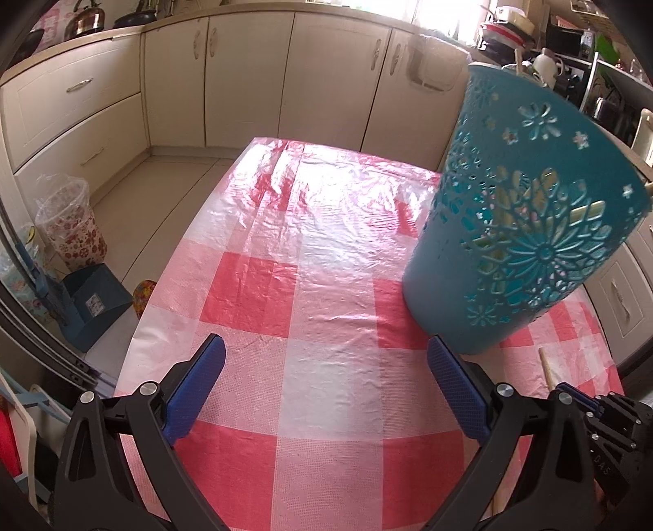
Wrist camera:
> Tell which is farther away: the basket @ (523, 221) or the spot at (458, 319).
spot at (458, 319)
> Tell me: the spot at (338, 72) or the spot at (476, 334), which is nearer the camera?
spot at (476, 334)
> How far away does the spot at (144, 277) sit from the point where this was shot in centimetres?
62.3
